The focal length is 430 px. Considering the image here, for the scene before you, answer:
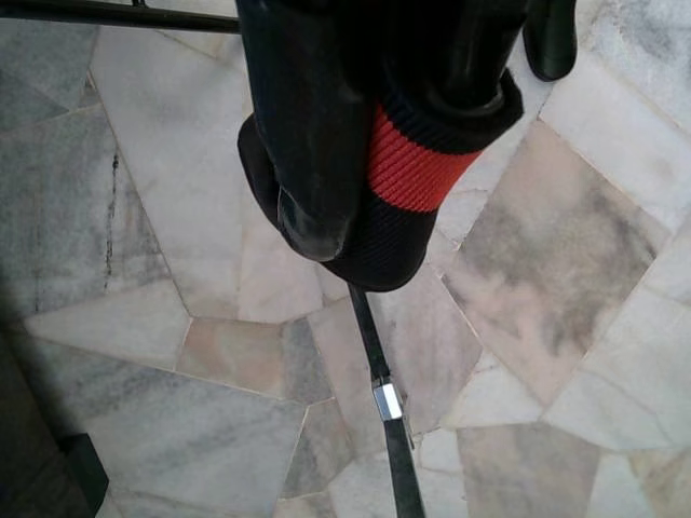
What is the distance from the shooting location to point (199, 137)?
0.641m

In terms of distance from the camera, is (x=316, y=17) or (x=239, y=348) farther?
(x=239, y=348)

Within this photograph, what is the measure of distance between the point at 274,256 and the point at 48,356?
43.8 centimetres

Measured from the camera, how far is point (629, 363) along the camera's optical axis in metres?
0.757

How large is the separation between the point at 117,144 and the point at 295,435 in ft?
1.875

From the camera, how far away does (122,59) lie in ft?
2.000

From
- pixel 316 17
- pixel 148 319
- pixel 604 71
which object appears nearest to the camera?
pixel 316 17

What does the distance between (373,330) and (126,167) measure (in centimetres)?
46.1

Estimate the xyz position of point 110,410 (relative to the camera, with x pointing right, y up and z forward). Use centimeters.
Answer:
(-42.3, -26.0, 77.3)

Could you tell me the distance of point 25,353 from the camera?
2.423ft

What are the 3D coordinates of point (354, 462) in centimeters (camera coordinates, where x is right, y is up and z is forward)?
(1.6, -36.8, 80.7)

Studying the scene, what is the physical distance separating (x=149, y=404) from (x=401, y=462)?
605 mm

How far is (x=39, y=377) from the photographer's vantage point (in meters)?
0.752

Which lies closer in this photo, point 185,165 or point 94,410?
point 185,165

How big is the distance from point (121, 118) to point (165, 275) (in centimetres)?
24.6

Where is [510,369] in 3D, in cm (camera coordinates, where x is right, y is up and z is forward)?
(28.8, -18.2, 75.6)

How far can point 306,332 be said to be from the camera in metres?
0.731

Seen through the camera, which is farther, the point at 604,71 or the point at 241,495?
the point at 241,495

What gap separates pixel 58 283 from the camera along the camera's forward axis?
70.3cm

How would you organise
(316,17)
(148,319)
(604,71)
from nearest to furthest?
1. (316,17)
2. (604,71)
3. (148,319)

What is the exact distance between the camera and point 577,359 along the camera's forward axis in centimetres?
75.3

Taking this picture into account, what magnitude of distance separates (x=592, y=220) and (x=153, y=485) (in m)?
0.914

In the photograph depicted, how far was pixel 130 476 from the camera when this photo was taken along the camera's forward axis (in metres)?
0.816
